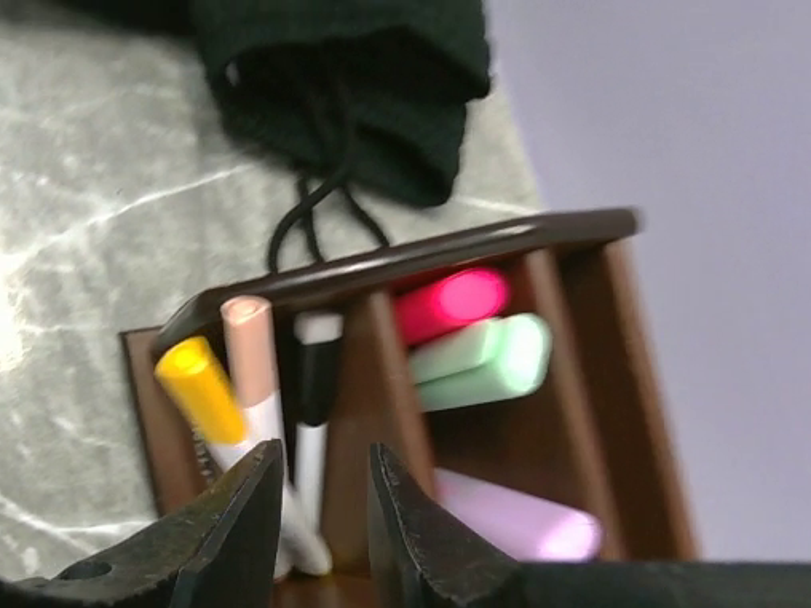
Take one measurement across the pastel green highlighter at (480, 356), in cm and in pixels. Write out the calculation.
Actual span: about 2.2 cm
Edge pixels: (475, 324), (489, 401)
Span in the image = sqrt((489 - 475)^2 + (401 - 324)^2) = 78 px
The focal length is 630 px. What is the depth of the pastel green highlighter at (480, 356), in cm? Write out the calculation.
Depth = focal length * actual span / span in the image = 630 * 2.2 / 78 = 17.8 cm
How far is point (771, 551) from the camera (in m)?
0.328
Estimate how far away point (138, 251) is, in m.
0.260
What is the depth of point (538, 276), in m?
0.183
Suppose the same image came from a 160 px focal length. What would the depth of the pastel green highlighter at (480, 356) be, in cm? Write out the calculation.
Depth = focal length * actual span / span in the image = 160 * 2.2 / 78 = 4.5 cm
